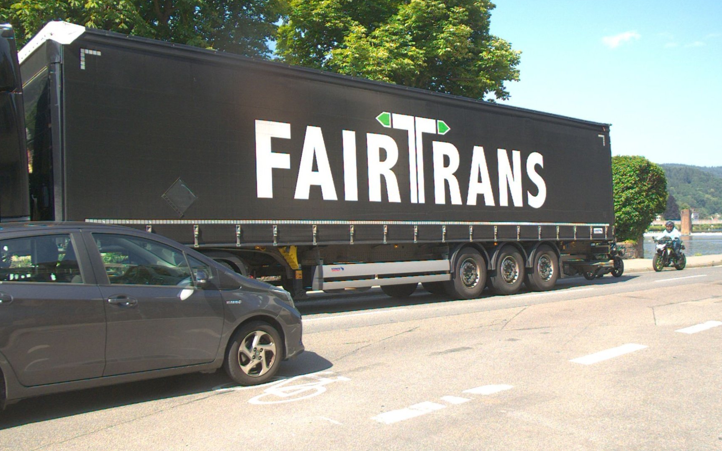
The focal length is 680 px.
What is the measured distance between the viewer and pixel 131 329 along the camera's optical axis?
5623 mm

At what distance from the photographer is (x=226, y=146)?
34.2ft

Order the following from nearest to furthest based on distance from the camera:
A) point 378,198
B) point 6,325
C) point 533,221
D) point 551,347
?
1. point 6,325
2. point 551,347
3. point 378,198
4. point 533,221

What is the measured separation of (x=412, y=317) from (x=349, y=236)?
1.90 meters

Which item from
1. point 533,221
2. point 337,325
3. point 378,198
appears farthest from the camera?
point 533,221

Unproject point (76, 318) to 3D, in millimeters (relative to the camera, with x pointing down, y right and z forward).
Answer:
(703, -2249, 5406)

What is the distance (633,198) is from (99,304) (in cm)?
2647

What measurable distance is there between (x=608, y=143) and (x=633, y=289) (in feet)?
13.3

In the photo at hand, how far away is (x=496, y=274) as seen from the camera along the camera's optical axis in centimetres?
1452

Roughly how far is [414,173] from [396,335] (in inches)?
178

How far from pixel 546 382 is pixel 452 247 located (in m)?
7.33

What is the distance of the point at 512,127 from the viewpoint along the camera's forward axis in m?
15.0

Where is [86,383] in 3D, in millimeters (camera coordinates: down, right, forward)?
(1197, -2172, 5415)

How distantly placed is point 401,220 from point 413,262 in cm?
84

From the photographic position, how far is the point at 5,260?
5.24 m

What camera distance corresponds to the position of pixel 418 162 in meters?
13.0

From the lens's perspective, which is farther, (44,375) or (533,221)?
(533,221)

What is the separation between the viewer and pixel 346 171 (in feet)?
39.2

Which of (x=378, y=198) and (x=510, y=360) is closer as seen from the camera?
(x=510, y=360)

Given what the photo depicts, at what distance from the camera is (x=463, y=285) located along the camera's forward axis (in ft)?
45.1

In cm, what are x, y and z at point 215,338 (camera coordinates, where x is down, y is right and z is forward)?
(97, -131, 614)

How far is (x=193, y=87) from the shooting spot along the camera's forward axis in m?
10.1

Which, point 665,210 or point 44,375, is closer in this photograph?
point 44,375
